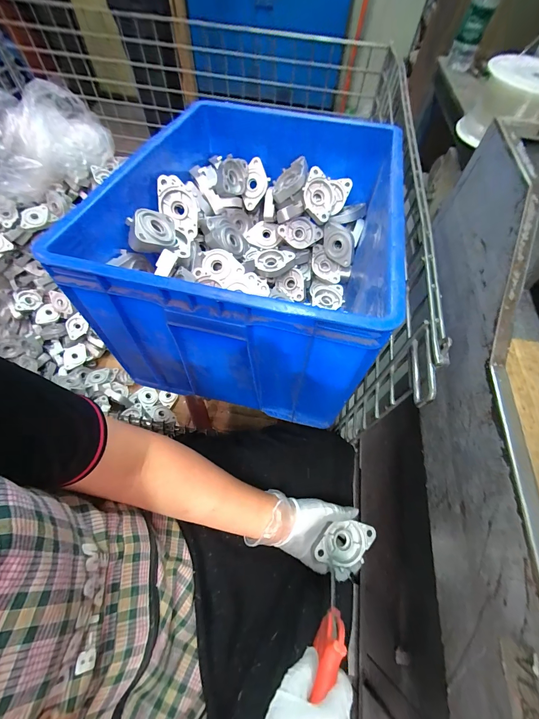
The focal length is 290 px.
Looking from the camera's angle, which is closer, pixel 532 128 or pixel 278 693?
pixel 278 693

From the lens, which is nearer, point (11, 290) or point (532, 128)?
point (532, 128)

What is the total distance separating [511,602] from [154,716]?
14.70 inches

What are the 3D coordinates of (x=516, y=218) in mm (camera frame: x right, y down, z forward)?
(259, -145, 308)

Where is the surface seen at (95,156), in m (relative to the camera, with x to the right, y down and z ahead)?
(-0.585, -0.673, 1.005)

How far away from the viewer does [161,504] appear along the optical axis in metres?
0.336

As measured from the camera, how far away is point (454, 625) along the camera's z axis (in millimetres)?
275

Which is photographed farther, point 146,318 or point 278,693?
point 146,318

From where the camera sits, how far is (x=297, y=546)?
403 mm

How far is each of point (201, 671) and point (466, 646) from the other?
28.9cm

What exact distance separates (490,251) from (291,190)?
0.430 metres

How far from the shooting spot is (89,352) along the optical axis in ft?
3.416

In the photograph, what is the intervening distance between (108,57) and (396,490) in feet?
4.773

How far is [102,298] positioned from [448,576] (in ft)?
1.660

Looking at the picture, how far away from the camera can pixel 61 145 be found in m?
0.924

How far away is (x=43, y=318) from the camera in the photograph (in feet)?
3.344

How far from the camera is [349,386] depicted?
0.394 m

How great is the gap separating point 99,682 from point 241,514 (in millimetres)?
190

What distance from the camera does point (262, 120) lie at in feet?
1.997

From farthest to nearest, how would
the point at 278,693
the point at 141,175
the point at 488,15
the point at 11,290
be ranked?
the point at 488,15
the point at 11,290
the point at 141,175
the point at 278,693

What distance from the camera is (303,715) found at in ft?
0.727

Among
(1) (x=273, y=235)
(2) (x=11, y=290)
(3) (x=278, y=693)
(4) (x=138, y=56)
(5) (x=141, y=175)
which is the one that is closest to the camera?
(3) (x=278, y=693)

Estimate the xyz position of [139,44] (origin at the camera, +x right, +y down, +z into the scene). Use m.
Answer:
(-0.361, -0.868, 0.845)
